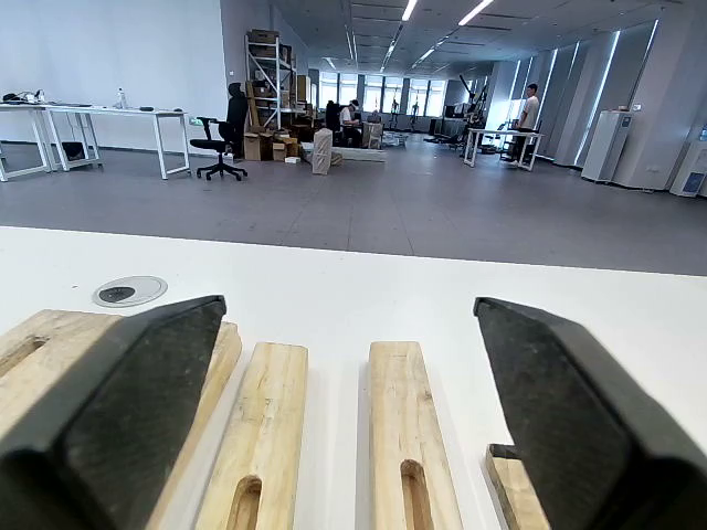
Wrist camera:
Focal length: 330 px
closer one (the spot at (588, 281), the spot at (27, 368)): the spot at (27, 368)
the spot at (272, 320) camera depth: 28.1 cm
estimated depth of the spot at (206, 310): 8.9 cm
sensor-to-spot at (201, 251) distance: 40.1 cm
depth to the spot at (193, 277): 34.1 cm
the spot at (206, 310) to the spot at (193, 277) straight line: 28.1 cm
